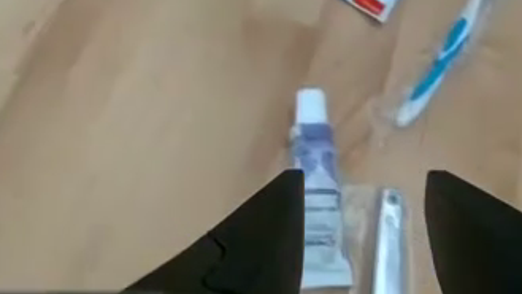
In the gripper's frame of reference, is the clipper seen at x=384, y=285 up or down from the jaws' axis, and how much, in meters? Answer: Shift 0.111 m down.
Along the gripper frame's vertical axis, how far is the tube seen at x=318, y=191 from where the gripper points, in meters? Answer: The gripper should go 0.071 m down.
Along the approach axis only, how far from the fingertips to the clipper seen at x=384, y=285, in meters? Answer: Estimated 0.110 m.
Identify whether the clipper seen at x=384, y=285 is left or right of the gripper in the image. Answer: Right, that's it.
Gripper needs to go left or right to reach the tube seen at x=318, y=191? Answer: Left, as far as I can tell.
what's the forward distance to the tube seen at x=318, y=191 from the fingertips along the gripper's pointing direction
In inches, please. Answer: About 5.1 in, forward only.
